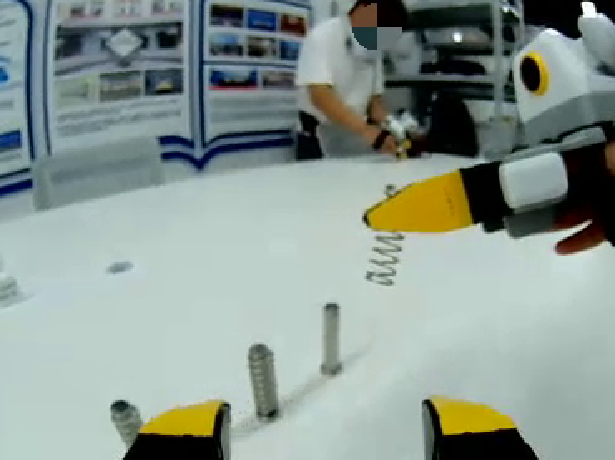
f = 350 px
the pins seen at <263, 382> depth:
20.2 centimetres
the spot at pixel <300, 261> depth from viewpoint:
45.9 centimetres
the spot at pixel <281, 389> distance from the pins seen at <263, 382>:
4.5 centimetres
